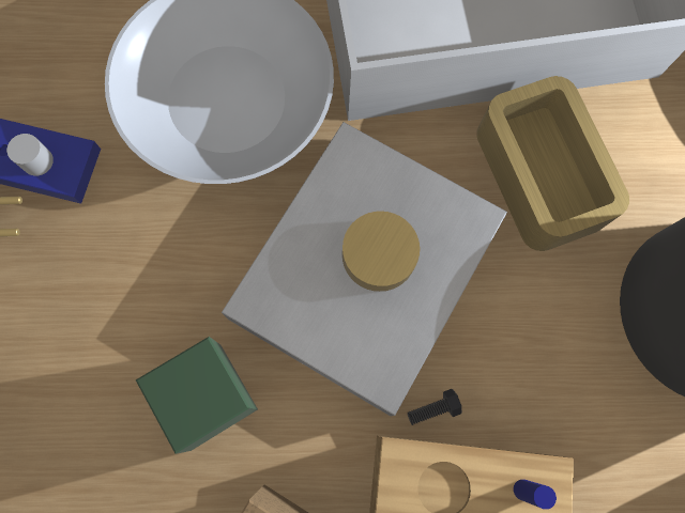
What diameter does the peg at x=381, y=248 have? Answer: 1.6 inches.
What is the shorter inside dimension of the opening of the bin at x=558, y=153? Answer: 1.5 inches.
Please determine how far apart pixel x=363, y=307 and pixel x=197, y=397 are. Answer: 3.8 inches.
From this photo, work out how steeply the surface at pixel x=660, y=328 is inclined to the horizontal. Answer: 90 deg.
